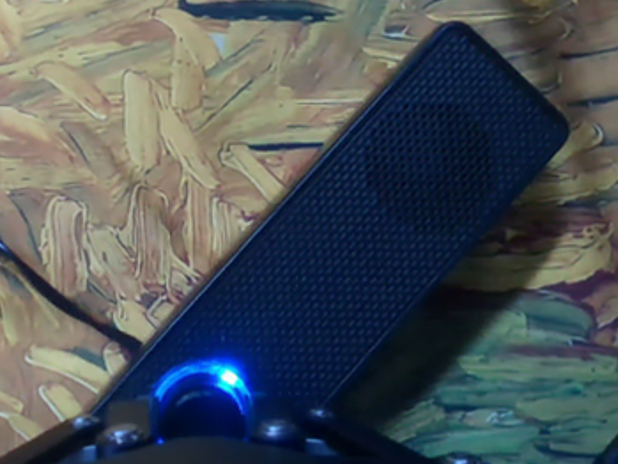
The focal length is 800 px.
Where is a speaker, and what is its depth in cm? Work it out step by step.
Position in the image: (413, 185)
Endpoints: (275, 209), (400, 322)
Apparent size = √((400 - 275)² + (322 - 209)²) = 169 px
Actual size ≈ 5.6 cm
Depth = focal length · actual size / apparent size = 800 · 5.6 / 169 = 26.5 cm
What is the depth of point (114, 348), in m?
0.32
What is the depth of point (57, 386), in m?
0.31
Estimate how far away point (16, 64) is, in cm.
31.9
